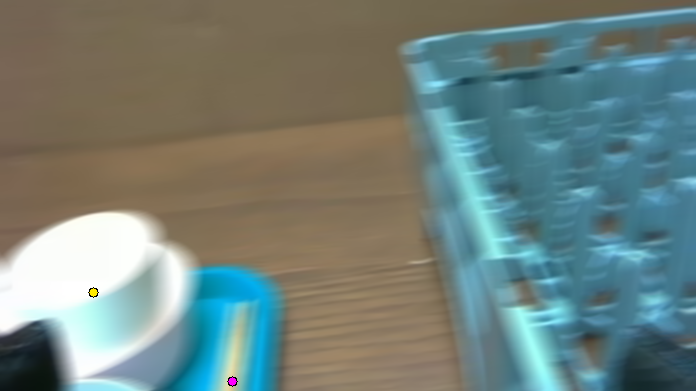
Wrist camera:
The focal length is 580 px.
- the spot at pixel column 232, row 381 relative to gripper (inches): left: 2.3, down: 7.1, forward: 6.4
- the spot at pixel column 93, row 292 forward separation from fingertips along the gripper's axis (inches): 5.8
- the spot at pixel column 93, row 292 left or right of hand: left
